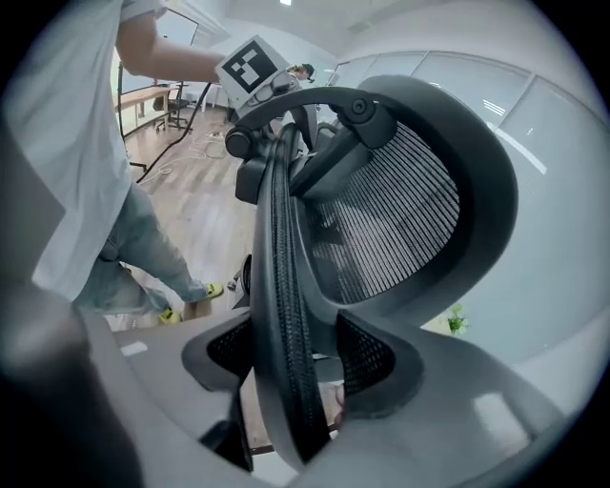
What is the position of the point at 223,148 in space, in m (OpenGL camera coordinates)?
(-1.210, 1.399, -1.794)

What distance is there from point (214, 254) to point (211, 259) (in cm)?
5.4

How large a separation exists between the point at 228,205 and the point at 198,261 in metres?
0.626

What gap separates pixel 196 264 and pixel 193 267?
0.095 feet

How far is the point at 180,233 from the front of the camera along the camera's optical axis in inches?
36.50

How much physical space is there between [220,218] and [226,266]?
0.460 m

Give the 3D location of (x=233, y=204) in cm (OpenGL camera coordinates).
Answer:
(-69.6, 36.0, -131.8)

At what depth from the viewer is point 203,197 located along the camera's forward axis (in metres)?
1.196

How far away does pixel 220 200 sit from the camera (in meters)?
1.274

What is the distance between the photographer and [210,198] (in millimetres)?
1228

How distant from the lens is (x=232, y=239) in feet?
3.664

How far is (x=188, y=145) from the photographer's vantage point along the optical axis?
1.506m

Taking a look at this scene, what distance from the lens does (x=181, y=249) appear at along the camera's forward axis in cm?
87.2

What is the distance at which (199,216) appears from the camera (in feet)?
3.548

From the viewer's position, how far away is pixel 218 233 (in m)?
1.087

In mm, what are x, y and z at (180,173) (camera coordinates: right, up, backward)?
(-1344, 732, -1209)

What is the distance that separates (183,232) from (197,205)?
314 millimetres
